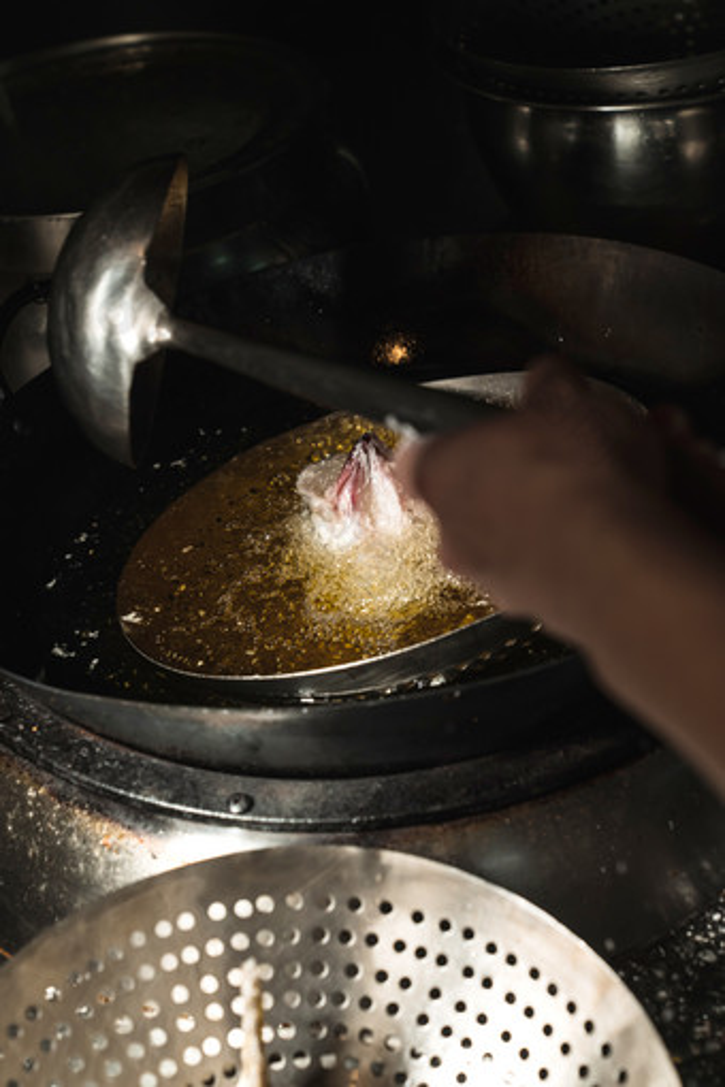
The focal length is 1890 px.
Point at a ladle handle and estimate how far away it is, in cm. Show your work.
Location: (331, 382)
Edges: (160, 331), (497, 412)
Apparent size = √((497 − 160)² + (412 − 331)²) = 347 px
Real size ≈ 13.9 cm
Depth = focal length × real size / apparent size = 1890 × 13.9 / 347 = 75.7 cm
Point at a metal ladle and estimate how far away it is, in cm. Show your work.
Location: (143, 325)
Edges: (54, 273), (480, 418)
Apparent size = √((480 − 54)² + (418 − 273)²) = 450 px
Real size ≈ 21.6 cm
Depth = focal length × real size / apparent size = 1890 × 21.6 / 450 = 90.7 cm
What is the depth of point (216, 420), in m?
1.144
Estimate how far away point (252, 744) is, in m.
0.847
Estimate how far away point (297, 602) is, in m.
0.966
